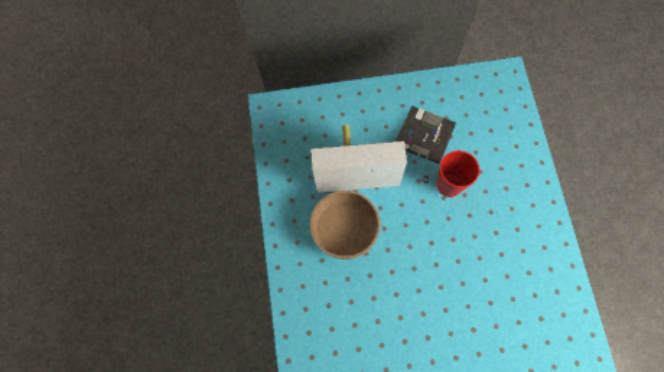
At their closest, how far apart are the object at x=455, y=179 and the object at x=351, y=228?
roughly 14 cm
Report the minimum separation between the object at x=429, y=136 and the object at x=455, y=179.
roughly 2 cm
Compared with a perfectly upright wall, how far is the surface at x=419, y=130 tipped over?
roughly 82°
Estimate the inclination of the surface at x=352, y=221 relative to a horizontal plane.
roughly 0°
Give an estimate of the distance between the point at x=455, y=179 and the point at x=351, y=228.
roughly 25 cm
